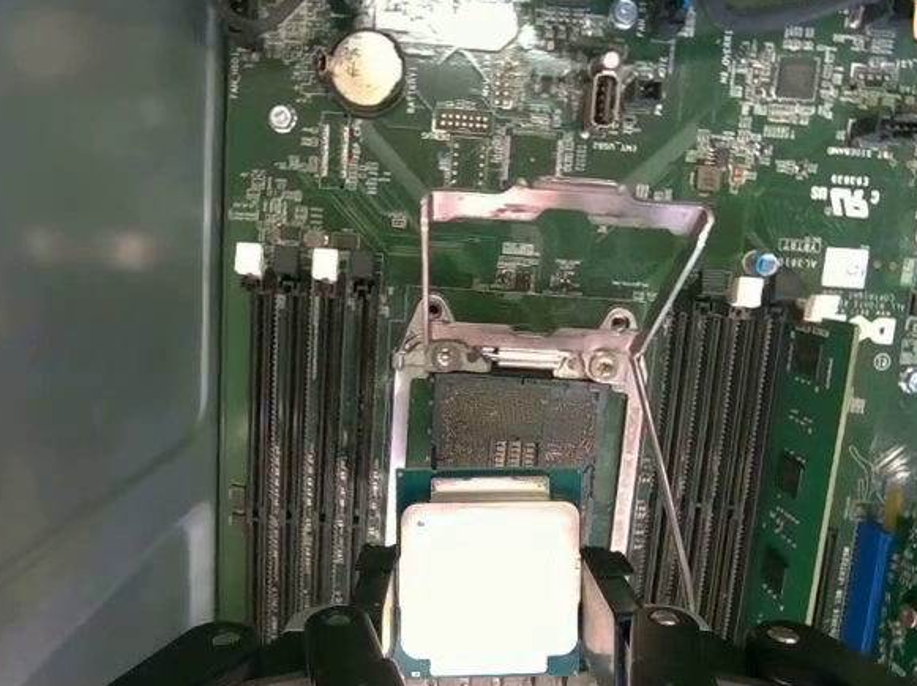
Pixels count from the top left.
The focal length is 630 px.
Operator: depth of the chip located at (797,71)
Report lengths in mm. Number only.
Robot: 180
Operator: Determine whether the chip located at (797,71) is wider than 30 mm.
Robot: nope
